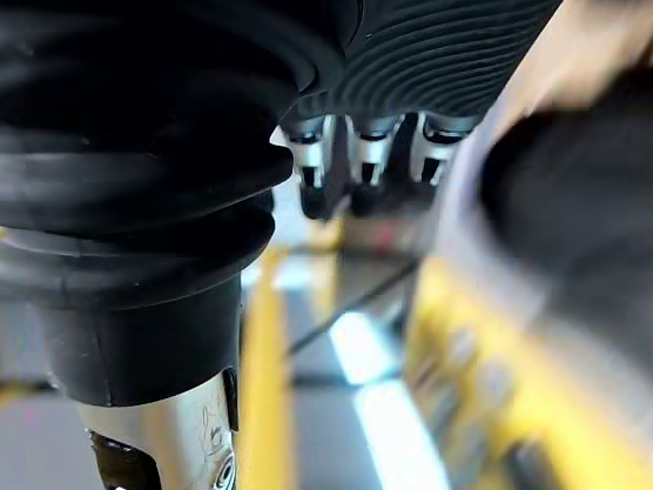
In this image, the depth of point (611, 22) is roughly 9.5 in.
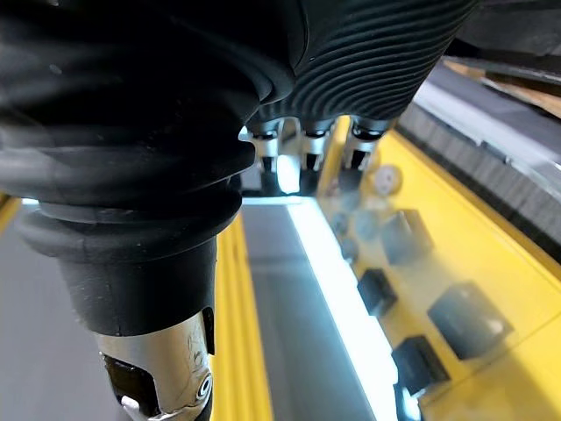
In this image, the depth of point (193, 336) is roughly 3.2 in.
